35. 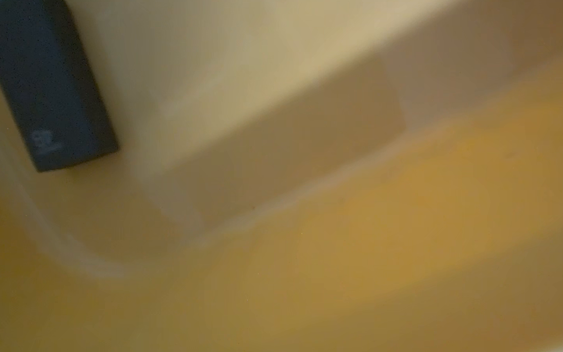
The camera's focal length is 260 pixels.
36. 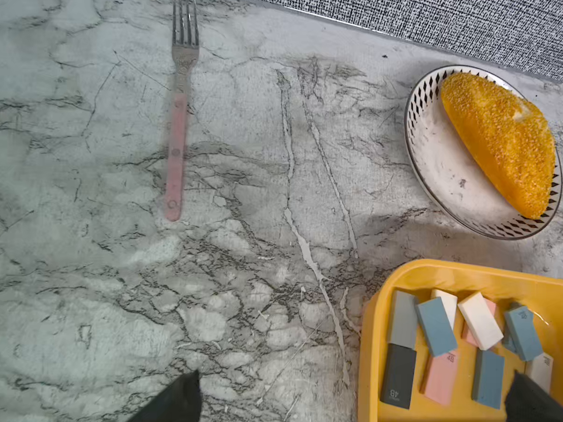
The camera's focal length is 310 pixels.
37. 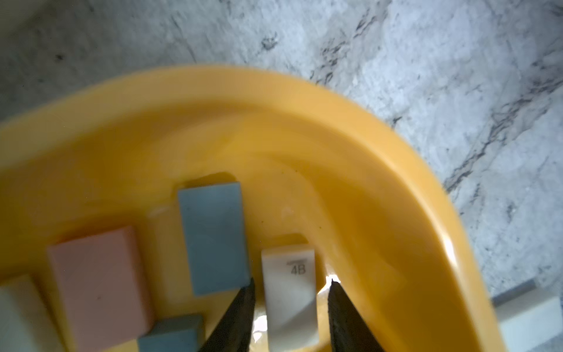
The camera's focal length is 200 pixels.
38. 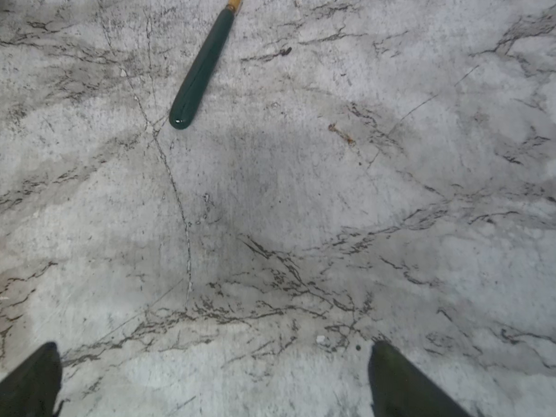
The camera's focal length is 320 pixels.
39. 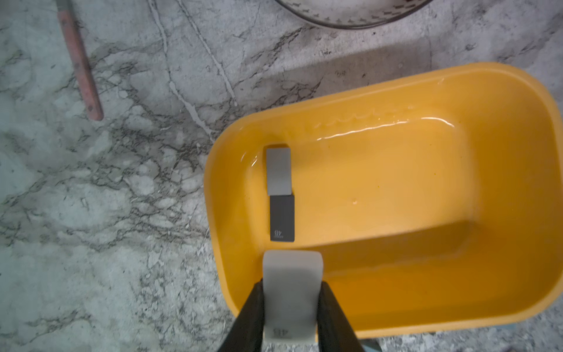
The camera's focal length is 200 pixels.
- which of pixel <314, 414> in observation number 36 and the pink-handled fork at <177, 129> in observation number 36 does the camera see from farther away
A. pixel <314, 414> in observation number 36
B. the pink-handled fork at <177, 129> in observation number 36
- B
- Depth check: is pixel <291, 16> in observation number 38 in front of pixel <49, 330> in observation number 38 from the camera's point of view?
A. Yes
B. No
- B
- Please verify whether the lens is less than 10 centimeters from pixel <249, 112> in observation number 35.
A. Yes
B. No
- A
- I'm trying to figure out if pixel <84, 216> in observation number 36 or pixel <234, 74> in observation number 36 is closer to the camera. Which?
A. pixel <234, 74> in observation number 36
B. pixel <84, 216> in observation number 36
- B
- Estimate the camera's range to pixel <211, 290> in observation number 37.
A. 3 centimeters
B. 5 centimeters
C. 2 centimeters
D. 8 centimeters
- D
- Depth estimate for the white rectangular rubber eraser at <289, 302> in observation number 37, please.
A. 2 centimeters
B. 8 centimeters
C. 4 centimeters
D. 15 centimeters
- B
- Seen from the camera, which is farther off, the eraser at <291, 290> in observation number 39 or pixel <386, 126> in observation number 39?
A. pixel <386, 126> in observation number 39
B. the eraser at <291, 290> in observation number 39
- A
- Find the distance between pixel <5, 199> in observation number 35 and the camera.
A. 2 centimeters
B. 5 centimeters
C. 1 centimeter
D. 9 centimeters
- D
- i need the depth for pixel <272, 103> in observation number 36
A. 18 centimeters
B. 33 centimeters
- B
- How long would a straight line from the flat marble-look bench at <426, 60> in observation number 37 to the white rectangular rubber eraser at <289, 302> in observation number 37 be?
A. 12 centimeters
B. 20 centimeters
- A
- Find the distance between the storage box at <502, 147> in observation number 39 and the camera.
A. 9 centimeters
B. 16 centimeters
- B
